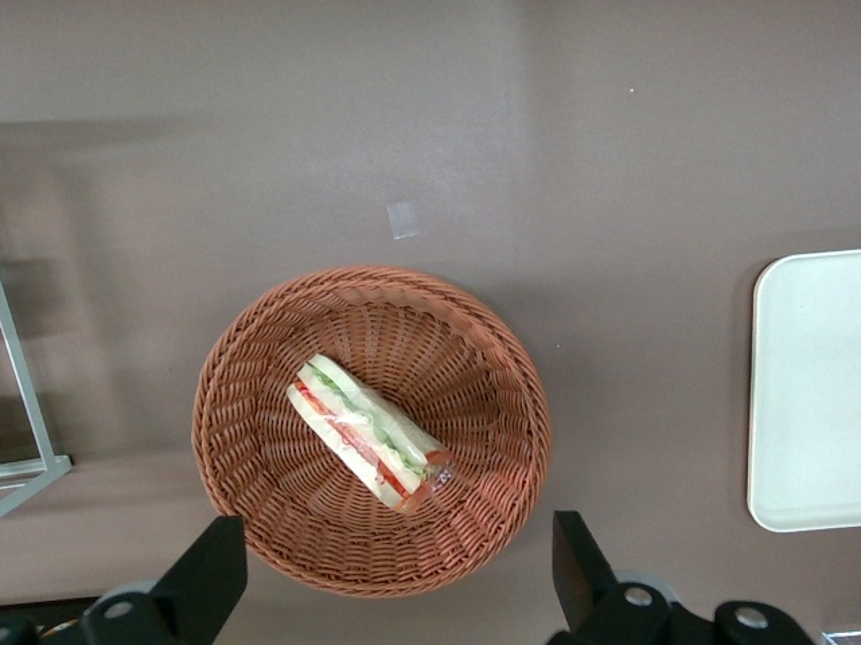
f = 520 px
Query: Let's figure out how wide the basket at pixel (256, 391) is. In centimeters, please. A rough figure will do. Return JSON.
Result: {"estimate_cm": 29}
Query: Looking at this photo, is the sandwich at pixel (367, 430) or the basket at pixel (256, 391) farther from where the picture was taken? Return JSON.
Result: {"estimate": "basket"}
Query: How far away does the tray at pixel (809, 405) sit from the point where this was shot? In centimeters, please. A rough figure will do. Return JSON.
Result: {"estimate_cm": 48}
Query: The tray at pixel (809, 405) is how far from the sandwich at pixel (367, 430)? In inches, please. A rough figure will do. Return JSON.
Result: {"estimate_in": 16}
